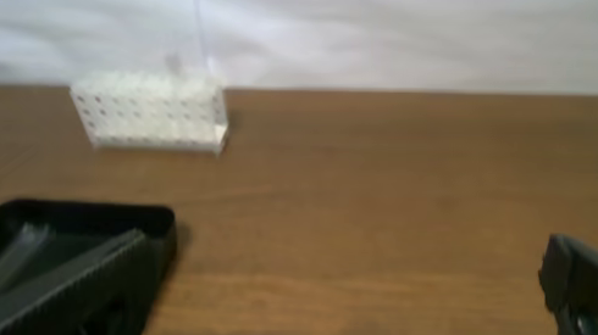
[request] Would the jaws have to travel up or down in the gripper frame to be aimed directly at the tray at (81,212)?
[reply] down
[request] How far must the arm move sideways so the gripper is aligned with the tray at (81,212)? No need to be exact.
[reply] left 28 cm
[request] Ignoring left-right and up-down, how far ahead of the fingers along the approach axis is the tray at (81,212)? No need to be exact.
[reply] about 24 cm
